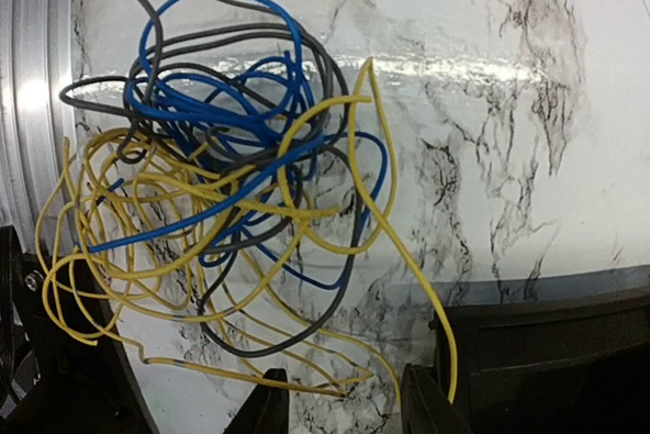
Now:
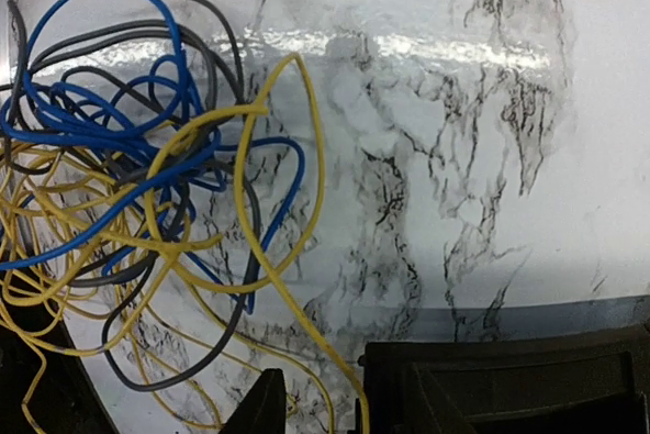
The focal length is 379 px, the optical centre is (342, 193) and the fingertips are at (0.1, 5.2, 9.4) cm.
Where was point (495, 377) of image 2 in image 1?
[546, 330]
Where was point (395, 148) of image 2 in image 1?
[449, 138]
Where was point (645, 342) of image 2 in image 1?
out of view
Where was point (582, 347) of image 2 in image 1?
[616, 301]
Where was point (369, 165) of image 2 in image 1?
[428, 153]
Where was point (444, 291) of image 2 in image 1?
[490, 264]
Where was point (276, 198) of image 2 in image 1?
[347, 185]
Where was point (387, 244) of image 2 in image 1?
[443, 223]
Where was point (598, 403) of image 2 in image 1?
[632, 353]
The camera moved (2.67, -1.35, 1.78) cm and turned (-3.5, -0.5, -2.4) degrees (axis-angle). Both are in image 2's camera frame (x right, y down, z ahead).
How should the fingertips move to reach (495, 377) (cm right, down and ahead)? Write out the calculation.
In image 1: (546, 330)
Lens distortion: significant, but it mostly cancels in the depth
With the camera's turn undone = (546, 330) rotated by (3.5, 0.5, 2.4) degrees = (541, 313)
Disparity in y = 313 - 377 = -64 px
Pixels from centre = 313 - 193 = 120 px
Depth = (focal length × move down - pixels from centre × move ahead) / disparity = (379 × (-1.35) - 120 × 1.78) / (-64) = (-511.65 - 213.6) / (-64) = -725.25 / (-64) = 11.3 cm
Right of the camera ≈ 5.3 cm
Down from the camera ≈ 6.3 cm
From the fingertips = (right, down, depth) - fingertips = (5.3, 6.3, 11.3) - (0.1, 5.2, 9.4) = (5.2, 1.1, 1.9) cm
Is that point where the fingertips would close? no
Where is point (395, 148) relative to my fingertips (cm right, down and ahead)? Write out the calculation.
In image 1: (449, 138)
Lens distortion: small
With the camera's turn undone = (449, 138) rotated by (3.5, 0.5, 2.4) degrees = (456, 119)
Disparity in x = 456 - 395 = 61 px
Pixels from centre = 456 - 342 = 114 px
Depth = (focal length × move right - pixels from centre × move ahead) / disparity = (379 × 2.67 - 114 × 1.78) / 61 = (1011.93 - 202.92) / 61 = 809.01 / 61 = 13.3 cm
Right of the camera = (x - centre x) × depth / focal length = (395 - 342) × 13.3 / 379 = 1.9 cm
Down from the camera = (y - centre y) × depth / focal length = (148 - 193) × 13.3 / 379 = -1.6 cm
From the fingertips = (right, down, depth) - fingertips = (1.9, -1.6, 13.3) - (0.1, 5.2, 9.4) = (1.8, -6.8, 3.9) cm
Is that point where the fingertips would close? no
